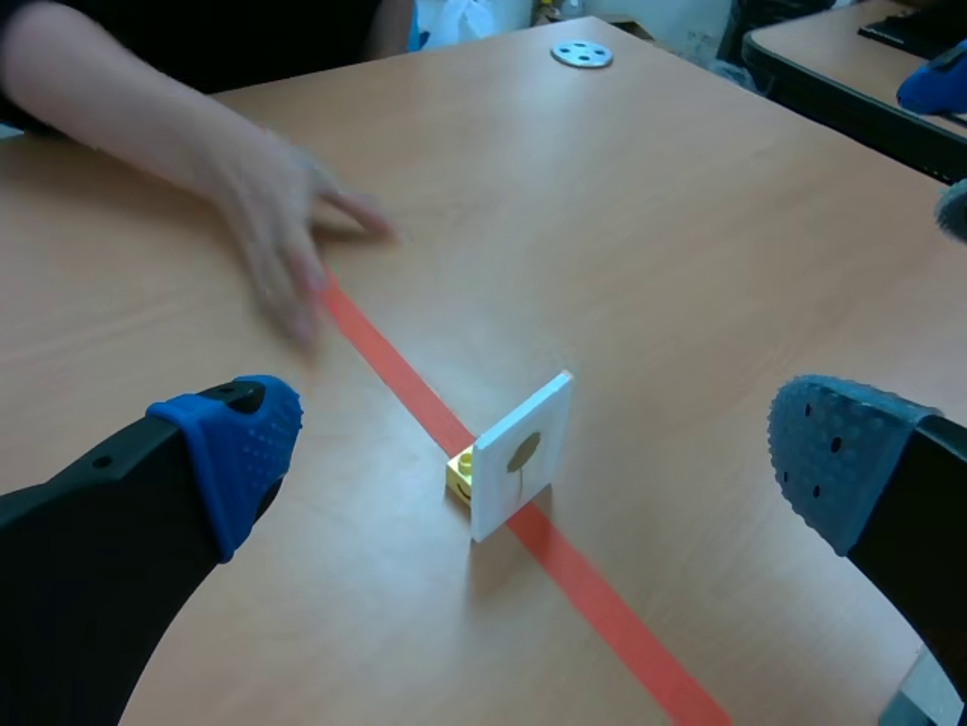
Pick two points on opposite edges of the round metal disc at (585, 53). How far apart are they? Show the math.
Actual size ≈ 6.9 cm
Endpoints: (552, 53), (612, 53)
Size in the image = 612 − 552 = 60 px
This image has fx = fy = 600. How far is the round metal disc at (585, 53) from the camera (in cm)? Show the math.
Distance = focal length × actual size / size in the image = 600 × 6.9 / 60 = 69.0 cm
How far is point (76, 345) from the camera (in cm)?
34.3
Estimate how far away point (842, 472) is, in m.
0.09
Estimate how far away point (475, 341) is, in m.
0.37
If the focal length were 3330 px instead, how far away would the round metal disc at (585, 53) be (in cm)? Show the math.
Distance = focal length × actual size / size in the image = 3330 × 6.9 / 60 = 382.9 cm
